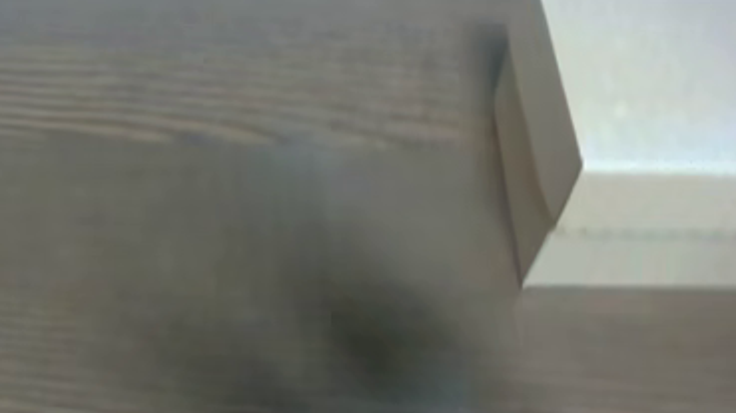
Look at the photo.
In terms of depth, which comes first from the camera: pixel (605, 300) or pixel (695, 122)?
Pixel (695, 122).

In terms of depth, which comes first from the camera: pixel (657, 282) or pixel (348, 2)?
Pixel (657, 282).

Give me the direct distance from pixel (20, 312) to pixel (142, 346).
Around 2.6 inches.

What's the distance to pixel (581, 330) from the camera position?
Around 12.9 inches.

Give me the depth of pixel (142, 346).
Around 12.2 inches.

